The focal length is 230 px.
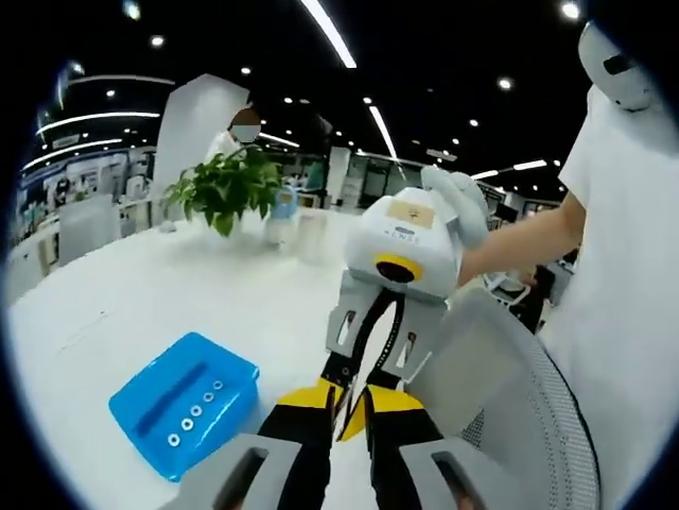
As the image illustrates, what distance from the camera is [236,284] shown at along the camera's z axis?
475 millimetres

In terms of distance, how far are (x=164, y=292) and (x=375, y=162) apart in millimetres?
5272

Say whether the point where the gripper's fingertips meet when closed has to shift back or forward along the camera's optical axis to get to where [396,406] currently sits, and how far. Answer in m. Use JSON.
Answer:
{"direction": "back", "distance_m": 0.033}

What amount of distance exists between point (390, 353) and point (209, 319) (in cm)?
34.8

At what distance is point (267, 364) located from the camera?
0.955 feet

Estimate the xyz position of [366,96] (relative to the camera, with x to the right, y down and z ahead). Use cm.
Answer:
(22.4, -285.7, 269.6)

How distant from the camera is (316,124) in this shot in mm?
1602

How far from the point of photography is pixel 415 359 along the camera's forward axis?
147 mm

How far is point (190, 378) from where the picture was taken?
21.9 cm

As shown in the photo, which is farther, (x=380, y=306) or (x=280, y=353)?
(x=280, y=353)

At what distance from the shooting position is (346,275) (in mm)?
176

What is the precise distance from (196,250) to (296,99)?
3856 millimetres

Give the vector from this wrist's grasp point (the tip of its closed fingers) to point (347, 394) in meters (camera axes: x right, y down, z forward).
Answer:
(-0.007, 0.029, 0.035)

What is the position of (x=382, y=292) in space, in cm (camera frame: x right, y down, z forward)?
(2.2, 1.2, 16.6)

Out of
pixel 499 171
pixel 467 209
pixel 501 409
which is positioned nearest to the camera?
pixel 467 209

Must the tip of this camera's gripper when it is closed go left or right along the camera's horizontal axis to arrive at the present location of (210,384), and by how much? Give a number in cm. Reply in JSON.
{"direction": "left", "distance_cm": 19.0}

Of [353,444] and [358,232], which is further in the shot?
[353,444]

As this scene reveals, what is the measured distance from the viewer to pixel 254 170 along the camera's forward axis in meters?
0.57

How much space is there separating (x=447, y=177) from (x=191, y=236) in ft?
3.02

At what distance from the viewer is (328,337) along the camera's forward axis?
0.541 ft

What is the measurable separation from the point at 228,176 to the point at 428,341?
24.55 inches

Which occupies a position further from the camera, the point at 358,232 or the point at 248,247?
the point at 248,247

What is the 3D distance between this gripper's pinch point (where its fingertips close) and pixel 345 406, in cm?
5.3

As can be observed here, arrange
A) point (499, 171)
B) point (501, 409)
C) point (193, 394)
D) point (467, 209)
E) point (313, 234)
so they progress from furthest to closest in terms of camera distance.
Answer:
point (499, 171) > point (313, 234) > point (193, 394) > point (501, 409) > point (467, 209)

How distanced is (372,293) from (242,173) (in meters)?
0.58

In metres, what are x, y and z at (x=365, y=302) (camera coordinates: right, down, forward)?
(0.010, 0.019, 0.168)

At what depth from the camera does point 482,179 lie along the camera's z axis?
4.48 m
